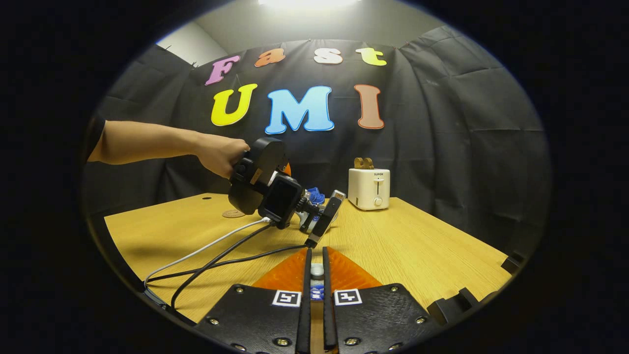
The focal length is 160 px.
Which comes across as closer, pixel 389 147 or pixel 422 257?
pixel 422 257

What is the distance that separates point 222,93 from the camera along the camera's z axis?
0.713 metres

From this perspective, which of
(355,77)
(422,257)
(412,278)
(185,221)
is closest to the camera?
(412,278)

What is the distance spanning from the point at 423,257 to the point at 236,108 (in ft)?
3.420

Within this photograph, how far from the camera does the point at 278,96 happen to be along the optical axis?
0.723 meters

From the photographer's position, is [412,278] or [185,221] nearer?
[412,278]

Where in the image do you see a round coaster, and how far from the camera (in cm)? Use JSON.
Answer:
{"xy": [233, 214], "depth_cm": 50.3}

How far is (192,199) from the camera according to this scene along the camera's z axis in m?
0.672

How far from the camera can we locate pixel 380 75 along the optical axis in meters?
0.689

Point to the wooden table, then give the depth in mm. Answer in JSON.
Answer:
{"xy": [417, 251], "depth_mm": 235}

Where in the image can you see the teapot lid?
(317, 271)

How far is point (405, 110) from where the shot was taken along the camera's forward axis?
0.707 metres

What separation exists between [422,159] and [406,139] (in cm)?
14.3

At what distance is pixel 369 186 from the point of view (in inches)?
20.70

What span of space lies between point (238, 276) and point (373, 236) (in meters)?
0.302

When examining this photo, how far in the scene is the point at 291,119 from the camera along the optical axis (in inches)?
28.92

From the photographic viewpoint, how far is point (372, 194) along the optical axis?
52.6cm

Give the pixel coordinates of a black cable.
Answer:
(214, 260)

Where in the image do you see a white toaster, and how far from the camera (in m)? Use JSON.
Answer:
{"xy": [368, 190], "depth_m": 0.528}

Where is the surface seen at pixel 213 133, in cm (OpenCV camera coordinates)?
(-59.4, -31.3, 73.8)

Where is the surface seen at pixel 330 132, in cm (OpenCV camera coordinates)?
(7.6, -27.2, 73.8)

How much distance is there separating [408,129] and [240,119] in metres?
0.919
